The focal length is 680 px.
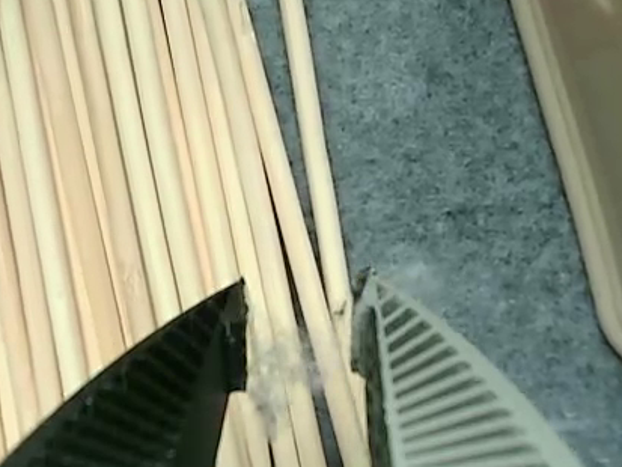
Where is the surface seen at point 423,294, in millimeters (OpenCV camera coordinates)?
(25, 13, 155)

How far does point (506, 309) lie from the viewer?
0.156m

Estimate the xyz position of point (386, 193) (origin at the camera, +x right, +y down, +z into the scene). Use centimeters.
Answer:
(1.7, -0.9, 15.4)

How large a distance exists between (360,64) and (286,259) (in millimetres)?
47

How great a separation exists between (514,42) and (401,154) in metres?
0.036

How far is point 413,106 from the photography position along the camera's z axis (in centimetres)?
15.5

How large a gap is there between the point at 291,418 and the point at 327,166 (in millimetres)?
54

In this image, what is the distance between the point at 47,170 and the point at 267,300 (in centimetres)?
5.4

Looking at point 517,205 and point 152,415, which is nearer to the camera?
point 152,415

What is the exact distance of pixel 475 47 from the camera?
0.156 metres

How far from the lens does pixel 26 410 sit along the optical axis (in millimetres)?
144

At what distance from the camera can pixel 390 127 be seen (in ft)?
0.507

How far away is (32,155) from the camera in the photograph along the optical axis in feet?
0.463

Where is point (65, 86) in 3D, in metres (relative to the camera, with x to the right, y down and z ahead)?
(-0.053, -0.031, 0.143)

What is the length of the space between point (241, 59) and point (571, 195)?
7.8 cm

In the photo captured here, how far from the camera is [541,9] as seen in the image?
15.0cm

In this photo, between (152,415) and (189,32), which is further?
(189,32)

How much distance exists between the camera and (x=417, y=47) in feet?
0.509

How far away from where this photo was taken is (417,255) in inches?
6.10

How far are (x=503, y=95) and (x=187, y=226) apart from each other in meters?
0.077

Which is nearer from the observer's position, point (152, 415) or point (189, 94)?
point (152, 415)
